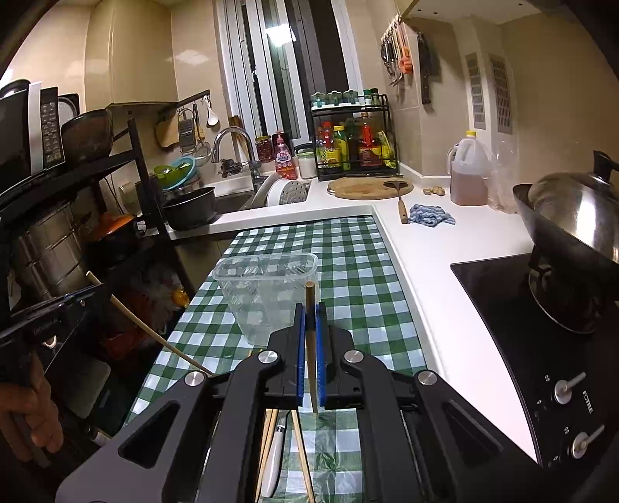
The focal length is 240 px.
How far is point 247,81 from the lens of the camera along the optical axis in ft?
3.748

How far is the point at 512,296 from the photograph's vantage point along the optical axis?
0.293m

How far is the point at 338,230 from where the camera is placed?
2.436 feet

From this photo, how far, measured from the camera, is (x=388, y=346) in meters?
0.350

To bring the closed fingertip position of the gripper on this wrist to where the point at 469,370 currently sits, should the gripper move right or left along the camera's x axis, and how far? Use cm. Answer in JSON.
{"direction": "right", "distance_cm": 19.9}

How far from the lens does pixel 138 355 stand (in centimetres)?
66.5

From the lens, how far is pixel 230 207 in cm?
105.0

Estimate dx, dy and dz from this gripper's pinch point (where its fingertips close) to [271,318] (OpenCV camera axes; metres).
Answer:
(-0.061, 0.065, 0.228)

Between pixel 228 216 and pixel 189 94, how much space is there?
0.926 metres

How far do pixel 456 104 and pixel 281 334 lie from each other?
96.7cm

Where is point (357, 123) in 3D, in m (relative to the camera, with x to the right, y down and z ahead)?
(0.244, -0.664, 1.072)

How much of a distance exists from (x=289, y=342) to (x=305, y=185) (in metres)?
1.089

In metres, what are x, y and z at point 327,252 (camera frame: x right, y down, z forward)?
(0.046, -0.003, 0.632)

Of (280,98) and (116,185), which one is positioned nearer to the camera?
(116,185)

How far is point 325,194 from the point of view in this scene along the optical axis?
0.934 m

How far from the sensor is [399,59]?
2.067 feet

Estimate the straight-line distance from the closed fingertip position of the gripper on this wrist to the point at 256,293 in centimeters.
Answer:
22.0

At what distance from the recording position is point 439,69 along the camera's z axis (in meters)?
0.568

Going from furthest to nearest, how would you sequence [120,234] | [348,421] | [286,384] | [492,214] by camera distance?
[120,234] → [492,214] → [348,421] → [286,384]

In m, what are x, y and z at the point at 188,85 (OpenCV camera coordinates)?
(-0.731, -1.013, 1.030)

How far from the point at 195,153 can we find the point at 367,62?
3.715ft

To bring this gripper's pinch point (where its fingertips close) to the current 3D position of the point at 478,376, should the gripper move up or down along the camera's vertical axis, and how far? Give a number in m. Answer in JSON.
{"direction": "down", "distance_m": 0.116}

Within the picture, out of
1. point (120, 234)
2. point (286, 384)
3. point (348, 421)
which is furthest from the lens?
point (120, 234)

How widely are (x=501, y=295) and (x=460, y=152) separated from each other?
0.526 metres

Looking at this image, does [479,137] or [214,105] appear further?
[214,105]

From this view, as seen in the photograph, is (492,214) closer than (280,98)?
Yes

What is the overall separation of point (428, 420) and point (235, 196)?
129.6 cm
